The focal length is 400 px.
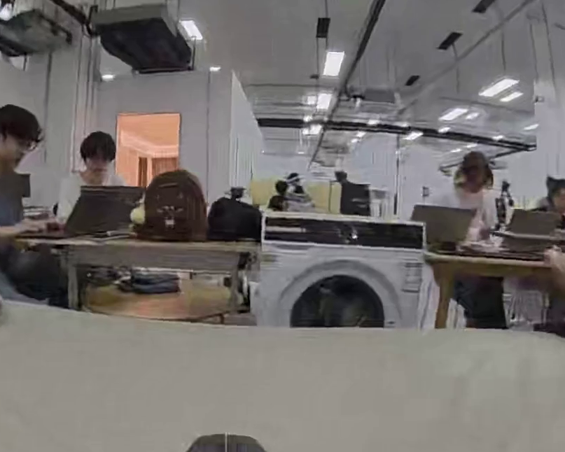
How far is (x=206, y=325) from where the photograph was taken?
96.5 cm

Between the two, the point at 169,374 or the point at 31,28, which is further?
the point at 31,28

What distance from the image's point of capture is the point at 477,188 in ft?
7.29

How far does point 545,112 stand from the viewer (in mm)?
5615

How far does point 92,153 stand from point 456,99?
7.77 m

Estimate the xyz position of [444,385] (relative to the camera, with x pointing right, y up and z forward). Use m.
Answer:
(0.298, -0.275, 0.640)

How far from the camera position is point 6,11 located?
13.504 feet

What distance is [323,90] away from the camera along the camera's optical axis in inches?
311.71

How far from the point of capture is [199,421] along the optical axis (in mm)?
488

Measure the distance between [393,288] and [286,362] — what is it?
0.75m

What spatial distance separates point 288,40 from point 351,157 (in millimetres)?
2645

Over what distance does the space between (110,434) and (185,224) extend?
1.02m

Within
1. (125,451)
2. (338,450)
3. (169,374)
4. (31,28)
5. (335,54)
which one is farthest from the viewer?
(335,54)

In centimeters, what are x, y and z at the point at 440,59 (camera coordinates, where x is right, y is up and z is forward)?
(343.6, 355.4, 774.6)

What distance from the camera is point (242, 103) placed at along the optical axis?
22.532 ft

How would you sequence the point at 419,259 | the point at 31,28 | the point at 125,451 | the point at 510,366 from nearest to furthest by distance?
1. the point at 125,451
2. the point at 510,366
3. the point at 419,259
4. the point at 31,28

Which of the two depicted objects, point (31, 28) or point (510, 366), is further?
point (31, 28)

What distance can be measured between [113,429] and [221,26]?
754.0cm

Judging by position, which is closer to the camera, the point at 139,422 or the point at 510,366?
the point at 139,422

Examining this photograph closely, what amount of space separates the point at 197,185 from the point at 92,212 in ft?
1.52

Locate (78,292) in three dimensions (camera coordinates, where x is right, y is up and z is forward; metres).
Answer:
(-0.950, -0.301, 1.678)

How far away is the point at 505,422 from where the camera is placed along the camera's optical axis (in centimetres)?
49.9

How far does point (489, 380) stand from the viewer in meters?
0.66
